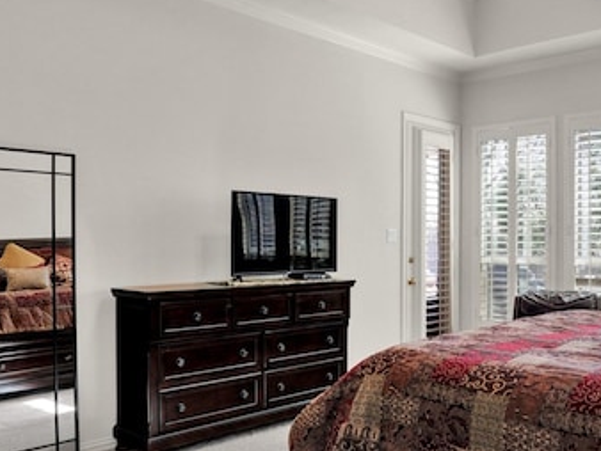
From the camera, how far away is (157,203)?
426 centimetres

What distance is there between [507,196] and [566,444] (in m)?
4.37

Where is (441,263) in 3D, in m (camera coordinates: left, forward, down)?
(-1.28, 6.02, 0.35)

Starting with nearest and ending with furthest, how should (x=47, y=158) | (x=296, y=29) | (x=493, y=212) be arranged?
(x=47, y=158) < (x=296, y=29) < (x=493, y=212)

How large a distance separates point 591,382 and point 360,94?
12.9 ft

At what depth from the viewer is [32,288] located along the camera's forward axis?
3.76m

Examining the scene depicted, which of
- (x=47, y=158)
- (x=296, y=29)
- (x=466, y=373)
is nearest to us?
(x=466, y=373)

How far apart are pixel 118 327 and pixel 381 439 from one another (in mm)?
2313

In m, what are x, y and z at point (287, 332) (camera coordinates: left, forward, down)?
(0.07, 4.27, 0.67)

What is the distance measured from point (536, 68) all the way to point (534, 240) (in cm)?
149

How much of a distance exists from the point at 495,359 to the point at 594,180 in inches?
143

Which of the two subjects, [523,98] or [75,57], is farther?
[523,98]

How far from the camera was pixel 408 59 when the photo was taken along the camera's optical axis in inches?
225

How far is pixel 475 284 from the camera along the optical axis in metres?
6.02

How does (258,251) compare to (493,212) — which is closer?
(258,251)

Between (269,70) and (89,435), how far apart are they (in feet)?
8.44

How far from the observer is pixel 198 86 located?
4.44 metres

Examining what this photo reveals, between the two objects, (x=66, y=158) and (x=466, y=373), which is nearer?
(x=466, y=373)

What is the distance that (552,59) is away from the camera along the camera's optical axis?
548 centimetres

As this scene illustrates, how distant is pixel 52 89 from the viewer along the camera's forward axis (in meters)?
3.87

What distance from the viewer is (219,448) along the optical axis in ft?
12.8

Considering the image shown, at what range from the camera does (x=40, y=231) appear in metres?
3.77

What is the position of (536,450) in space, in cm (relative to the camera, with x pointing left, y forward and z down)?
(-64, 176, 61)
